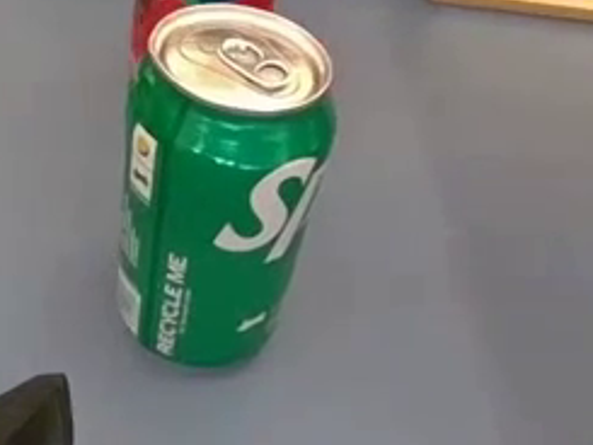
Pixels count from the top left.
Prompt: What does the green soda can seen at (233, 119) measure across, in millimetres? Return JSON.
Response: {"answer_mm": 58}

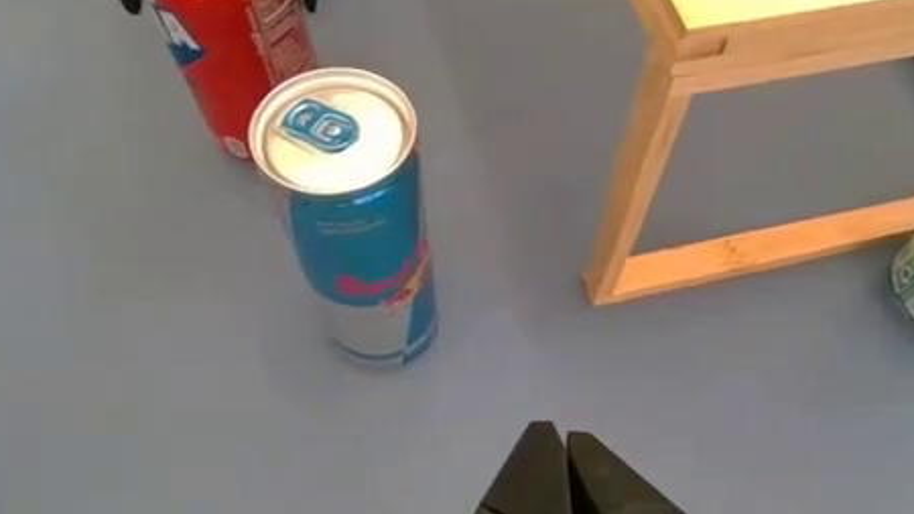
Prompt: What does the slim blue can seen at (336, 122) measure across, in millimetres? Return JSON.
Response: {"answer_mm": 44}

